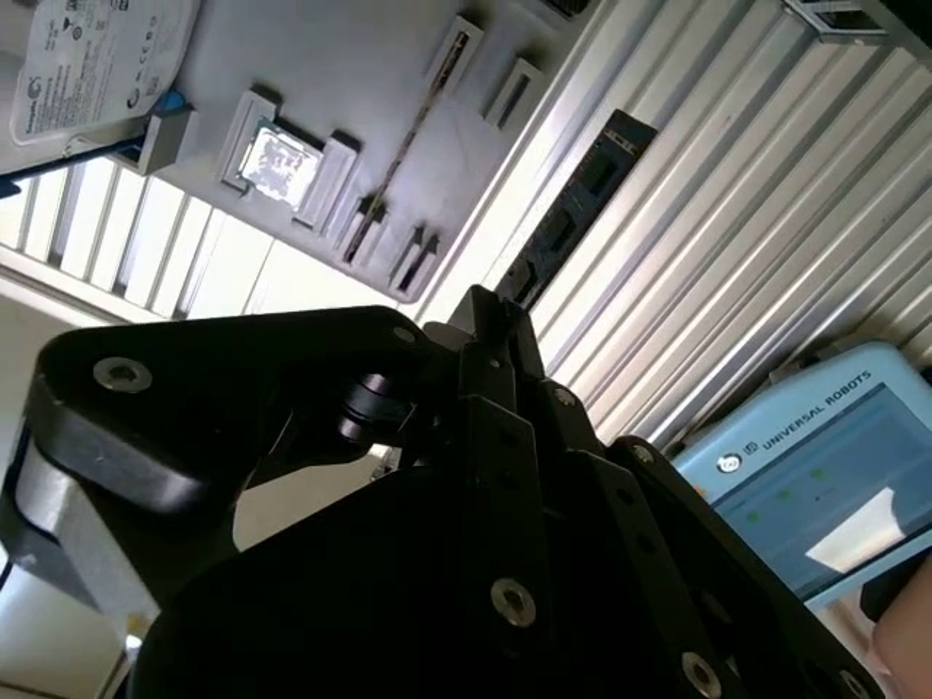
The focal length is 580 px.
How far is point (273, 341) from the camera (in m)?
0.091
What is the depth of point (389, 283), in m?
0.340
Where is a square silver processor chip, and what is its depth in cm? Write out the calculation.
Pixel: (280, 163)
Opposite edges: (248, 148), (310, 181)
Apparent span = √((310 − 248)² + (181 − 148)²) = 70 px
True span ≈ 3.6 cm
Distance from the camera = focal length × true span / apparent span = 580 × 3.6 / 70 = 29.8 cm
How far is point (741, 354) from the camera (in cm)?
39.7
